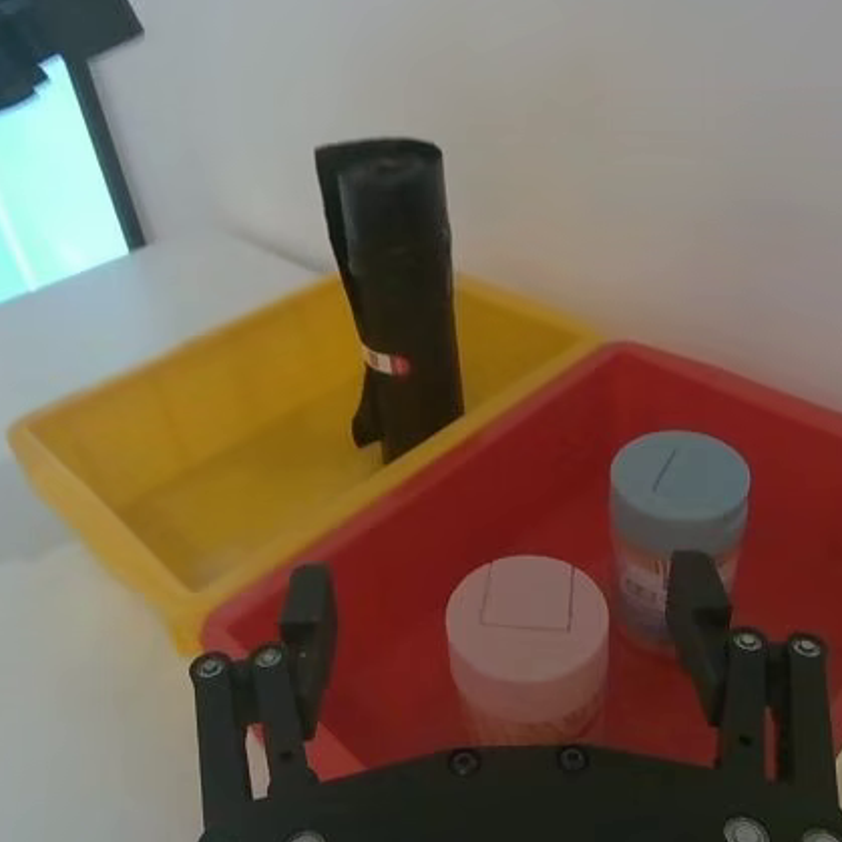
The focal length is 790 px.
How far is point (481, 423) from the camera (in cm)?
34.0
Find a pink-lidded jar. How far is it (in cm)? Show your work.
Pixel: (527, 621)
Opposite edges: (449, 651), (605, 651)
Size in pixels = 605 - 449 = 156 px
Actual size ≈ 4.5 cm
Distance = focal length × actual size / size in pixels = 790 × 4.5 / 156 = 22.8 cm
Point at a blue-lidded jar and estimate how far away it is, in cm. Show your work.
Pixel: (678, 483)
Opposite edges: (615, 540), (740, 540)
Size in pixels = 740 - 615 = 125 px
Actual size ≈ 4.3 cm
Distance = focal length × actual size / size in pixels = 790 × 4.3 / 125 = 27.2 cm
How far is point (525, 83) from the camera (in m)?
0.41
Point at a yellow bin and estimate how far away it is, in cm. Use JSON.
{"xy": [199, 467], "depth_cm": 43.9}
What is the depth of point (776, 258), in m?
0.36
